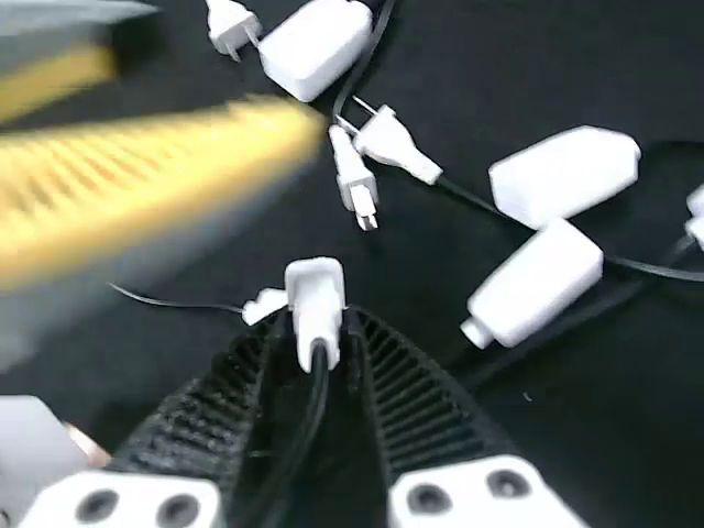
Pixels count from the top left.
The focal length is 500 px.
### Which way, left or right in the image, would the white plug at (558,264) be shoved if the white connector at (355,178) were pushed straight into it?
right

### Picture this frame reflected across its vertical center line. On which side of the white plug, right or left, does the white connector land?
right

